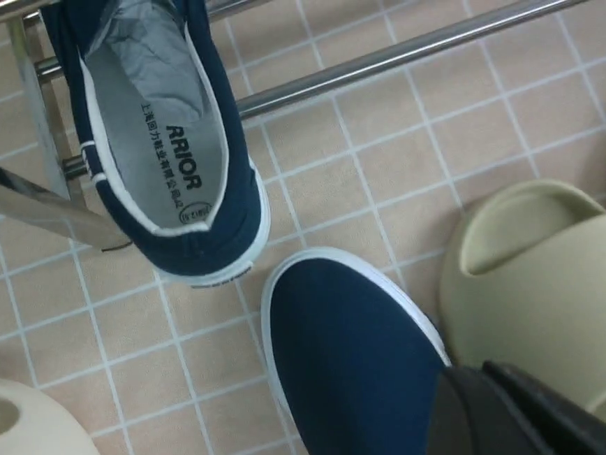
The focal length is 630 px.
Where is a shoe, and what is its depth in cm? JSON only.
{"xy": [176, 180], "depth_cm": 29.2}
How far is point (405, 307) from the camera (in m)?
0.342
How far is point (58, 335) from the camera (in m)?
0.407
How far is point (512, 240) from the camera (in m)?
0.349
